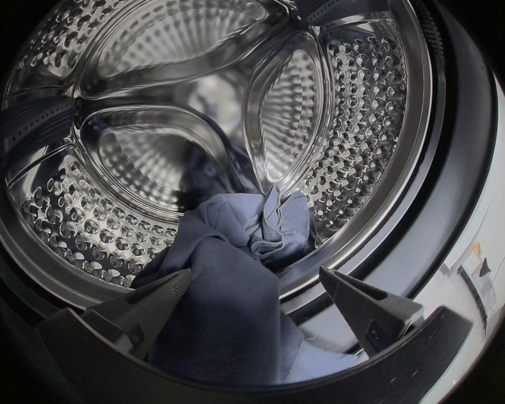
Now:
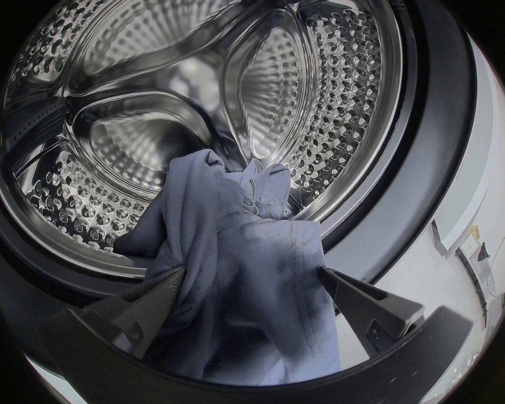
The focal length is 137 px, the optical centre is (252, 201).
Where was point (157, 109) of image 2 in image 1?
[171, 125]
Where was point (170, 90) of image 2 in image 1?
[187, 107]
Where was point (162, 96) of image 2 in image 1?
[179, 112]
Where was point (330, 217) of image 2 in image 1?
[352, 255]
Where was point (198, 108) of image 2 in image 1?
[215, 127]
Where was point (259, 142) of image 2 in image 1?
[273, 166]
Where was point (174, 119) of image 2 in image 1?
[188, 136]
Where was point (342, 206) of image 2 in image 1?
[364, 245]
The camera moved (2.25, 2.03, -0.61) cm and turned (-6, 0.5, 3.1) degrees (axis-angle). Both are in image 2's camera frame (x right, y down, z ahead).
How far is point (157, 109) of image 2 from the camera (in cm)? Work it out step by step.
In image 1: (171, 125)
Lens distortion: too large to triangulate
Depth: about 17.2 cm
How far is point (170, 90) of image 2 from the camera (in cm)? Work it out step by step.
In image 1: (187, 107)
Lens distortion: too large to triangulate
Depth: about 16.0 cm
